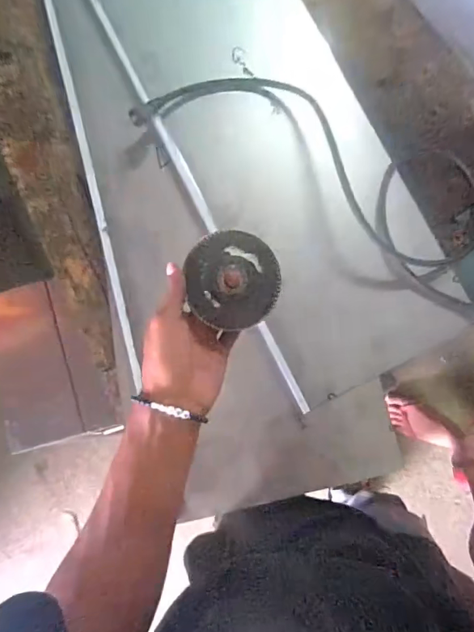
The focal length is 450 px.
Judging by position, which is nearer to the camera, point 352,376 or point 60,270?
point 352,376

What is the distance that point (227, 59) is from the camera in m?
0.644

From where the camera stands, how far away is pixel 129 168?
62.0cm

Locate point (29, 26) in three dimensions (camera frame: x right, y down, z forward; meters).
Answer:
(-0.293, -0.402, 0.687)

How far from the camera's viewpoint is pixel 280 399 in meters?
0.550

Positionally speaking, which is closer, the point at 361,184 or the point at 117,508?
the point at 117,508

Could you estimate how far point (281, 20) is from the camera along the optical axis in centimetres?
65.1

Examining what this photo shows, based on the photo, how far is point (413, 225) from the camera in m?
0.588

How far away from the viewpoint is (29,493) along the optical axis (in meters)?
1.415

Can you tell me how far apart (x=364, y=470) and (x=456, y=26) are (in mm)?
587

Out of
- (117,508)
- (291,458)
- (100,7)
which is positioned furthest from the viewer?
(100,7)

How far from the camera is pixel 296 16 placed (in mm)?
650

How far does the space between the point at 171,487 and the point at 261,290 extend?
7.91 inches

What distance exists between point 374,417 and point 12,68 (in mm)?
692

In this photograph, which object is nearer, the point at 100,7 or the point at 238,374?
the point at 238,374

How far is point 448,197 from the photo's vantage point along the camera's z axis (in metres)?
0.608

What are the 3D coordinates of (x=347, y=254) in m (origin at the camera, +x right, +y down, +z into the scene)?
(0.144, -0.075, 0.590)

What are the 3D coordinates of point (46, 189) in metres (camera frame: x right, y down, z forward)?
(-0.265, -0.171, 0.649)

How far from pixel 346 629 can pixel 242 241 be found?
0.368 meters

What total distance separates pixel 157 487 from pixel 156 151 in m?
0.448

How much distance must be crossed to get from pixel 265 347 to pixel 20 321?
0.525 m

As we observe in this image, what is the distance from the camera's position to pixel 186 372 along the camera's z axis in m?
0.387

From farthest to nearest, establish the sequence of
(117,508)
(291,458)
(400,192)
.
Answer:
1. (400,192)
2. (291,458)
3. (117,508)
